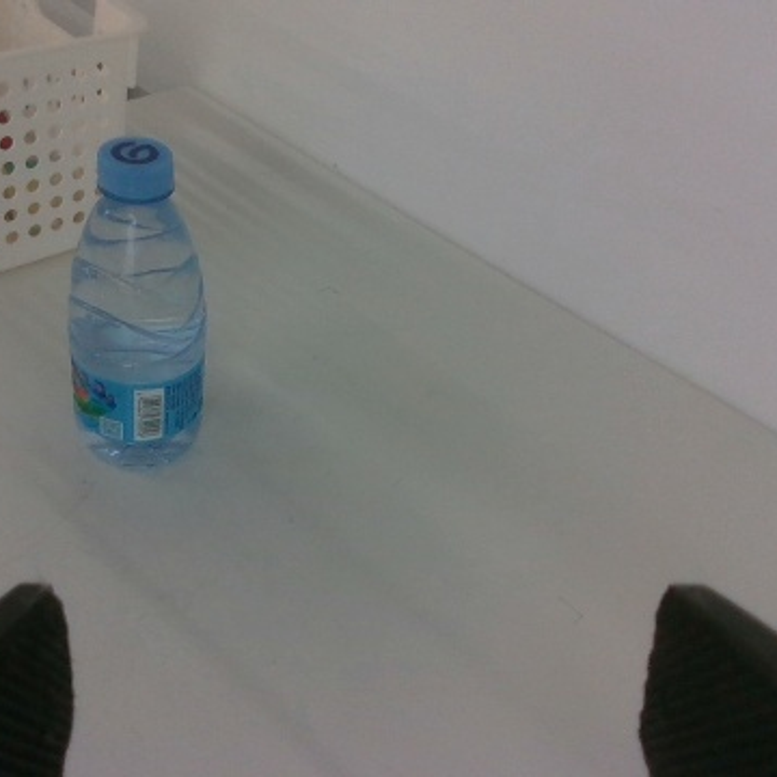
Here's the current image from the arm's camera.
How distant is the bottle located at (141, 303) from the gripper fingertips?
0.328 m.
